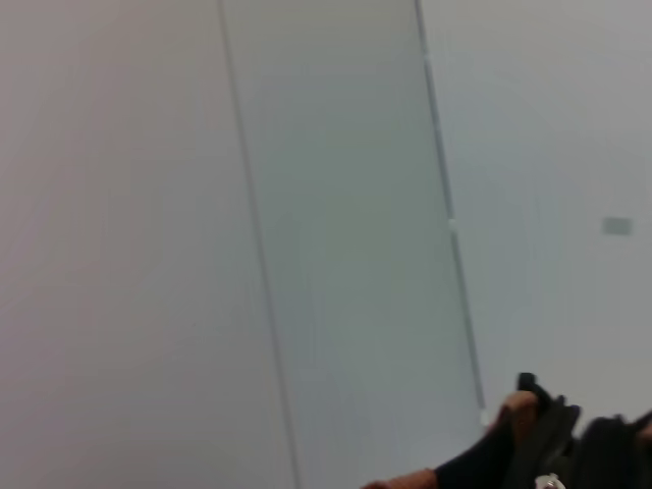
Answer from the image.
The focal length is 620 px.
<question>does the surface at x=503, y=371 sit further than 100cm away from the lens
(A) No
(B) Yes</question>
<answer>A</answer>
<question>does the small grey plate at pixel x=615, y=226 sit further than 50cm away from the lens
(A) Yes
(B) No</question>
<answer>A</answer>
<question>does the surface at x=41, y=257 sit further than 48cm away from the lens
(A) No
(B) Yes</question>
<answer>A</answer>
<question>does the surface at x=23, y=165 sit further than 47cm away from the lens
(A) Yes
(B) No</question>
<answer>B</answer>
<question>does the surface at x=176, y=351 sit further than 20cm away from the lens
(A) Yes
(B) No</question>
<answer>A</answer>
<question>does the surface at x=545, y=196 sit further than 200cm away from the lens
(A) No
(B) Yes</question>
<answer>A</answer>
